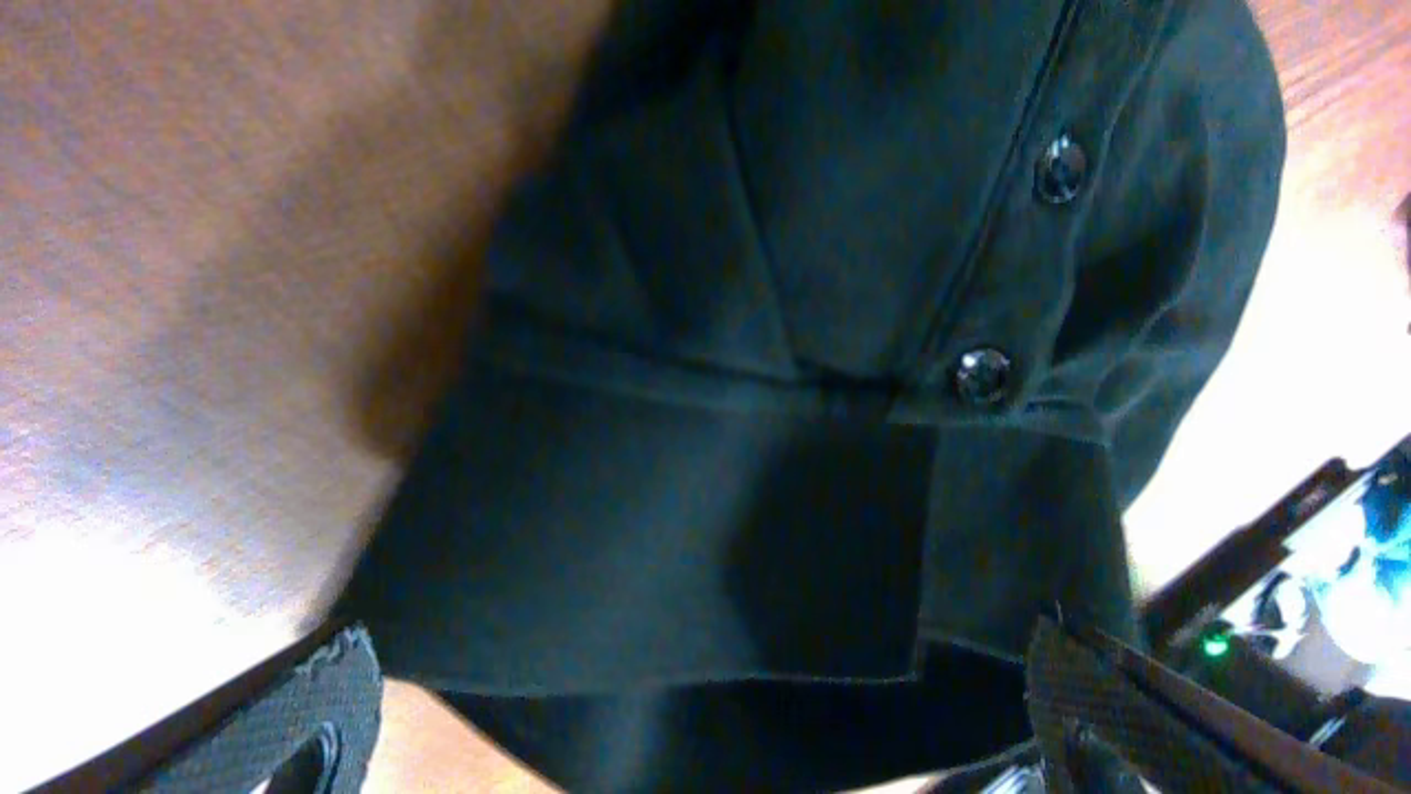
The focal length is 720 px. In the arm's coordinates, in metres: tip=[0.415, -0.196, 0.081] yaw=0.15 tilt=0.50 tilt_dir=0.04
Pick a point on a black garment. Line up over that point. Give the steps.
Black garment: pixel (885, 232)
Going straight down, the gripper lands at: (595, 493)
Gap right in the picture ≈ 0.056 m
Gap up in the picture ≈ 0.040 m
Picture right, in the arm's axes = (cos(yaw), sin(yaw)) = (cos(0.15), sin(0.15)) = (0.989, 0.149)
Picture up, in the arm's axes = (-sin(yaw), cos(yaw)) = (-0.149, 0.989)
Move = gap right × picture right + gap up × picture up = 0.056 × (0.989, 0.149) + 0.040 × (-0.149, 0.989) = (0.049, 0.048) m
Goal = tip + move = (0.415, -0.196) + (0.049, 0.048) = (0.464, -0.148) m
Distance to move = √(0.049² + 0.048²) = 0.069 m
Lined up already (within 0.02 m)? 0.069 ≥ 0.02, so no
